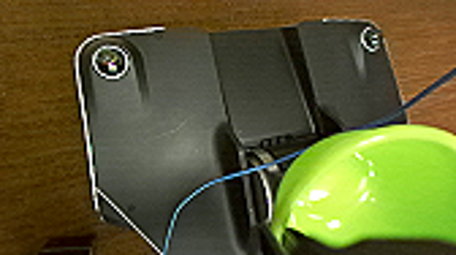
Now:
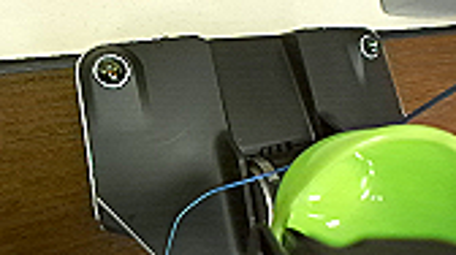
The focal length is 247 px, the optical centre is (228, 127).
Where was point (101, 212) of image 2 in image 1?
[101, 204]
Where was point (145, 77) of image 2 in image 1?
[145, 69]
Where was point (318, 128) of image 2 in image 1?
[318, 120]
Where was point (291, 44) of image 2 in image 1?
[291, 36]
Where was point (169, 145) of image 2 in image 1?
[169, 137]
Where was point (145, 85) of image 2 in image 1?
[144, 77]
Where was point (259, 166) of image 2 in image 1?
[259, 158]
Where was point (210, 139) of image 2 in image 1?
[210, 131]
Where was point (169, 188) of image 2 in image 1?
[169, 180]
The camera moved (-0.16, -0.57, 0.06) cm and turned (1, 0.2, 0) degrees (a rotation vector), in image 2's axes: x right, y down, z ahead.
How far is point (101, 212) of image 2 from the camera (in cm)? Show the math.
Match in image 1: (101, 204)
Lens distortion: small
Corrected for the turn = (101, 204) rotated by (-1, -0.2, 0) degrees = (99, 209)
Shift in y = 209 − 212 = -3 px, too small to triangulate
Estimated depth ≈ 37.2 cm
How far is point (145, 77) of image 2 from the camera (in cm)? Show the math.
Match in image 1: (145, 69)
Lens distortion: small
Corrected for the turn = (145, 69) rotated by (-1, -0.2, 0) degrees = (144, 73)
Shift in y = 73 − 77 = -4 px, too small to triangulate
Estimated depth ≈ 41.8 cm
